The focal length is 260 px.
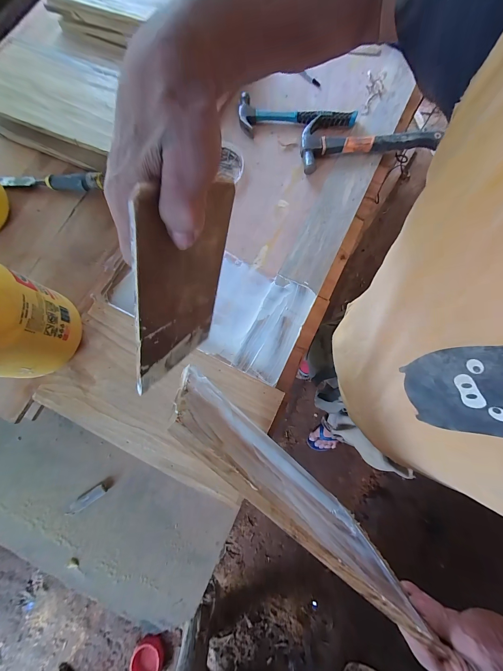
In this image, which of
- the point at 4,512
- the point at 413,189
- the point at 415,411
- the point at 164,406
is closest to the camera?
the point at 415,411

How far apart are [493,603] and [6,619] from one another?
2.014 metres

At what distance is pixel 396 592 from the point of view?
1.041 ft

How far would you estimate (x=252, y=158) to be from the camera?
594mm

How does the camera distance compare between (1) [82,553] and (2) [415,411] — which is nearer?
(2) [415,411]

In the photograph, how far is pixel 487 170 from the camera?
16.3cm

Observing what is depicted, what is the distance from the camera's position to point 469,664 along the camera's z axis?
0.287 metres

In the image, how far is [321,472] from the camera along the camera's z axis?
1174mm

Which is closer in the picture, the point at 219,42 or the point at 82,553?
the point at 219,42

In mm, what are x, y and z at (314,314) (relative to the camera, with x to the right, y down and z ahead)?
(132, -44, 547)

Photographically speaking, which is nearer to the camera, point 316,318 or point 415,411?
point 415,411

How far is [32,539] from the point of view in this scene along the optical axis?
504mm

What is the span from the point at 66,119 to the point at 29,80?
0.148m

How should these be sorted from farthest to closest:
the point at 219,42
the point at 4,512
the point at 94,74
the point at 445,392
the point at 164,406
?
1. the point at 94,74
2. the point at 4,512
3. the point at 164,406
4. the point at 445,392
5. the point at 219,42

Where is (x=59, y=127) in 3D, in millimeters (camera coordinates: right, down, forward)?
(-398, -431, 539)

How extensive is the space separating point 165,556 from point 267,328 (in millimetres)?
483

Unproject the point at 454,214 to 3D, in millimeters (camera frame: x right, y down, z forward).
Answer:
(150, -89, 192)

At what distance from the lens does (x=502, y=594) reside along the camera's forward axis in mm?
891

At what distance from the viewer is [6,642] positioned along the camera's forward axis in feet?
3.876

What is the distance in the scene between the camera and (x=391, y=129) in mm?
627

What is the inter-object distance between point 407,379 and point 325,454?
108.3cm

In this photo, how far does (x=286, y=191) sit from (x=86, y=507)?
77.7 centimetres

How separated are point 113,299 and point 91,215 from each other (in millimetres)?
182
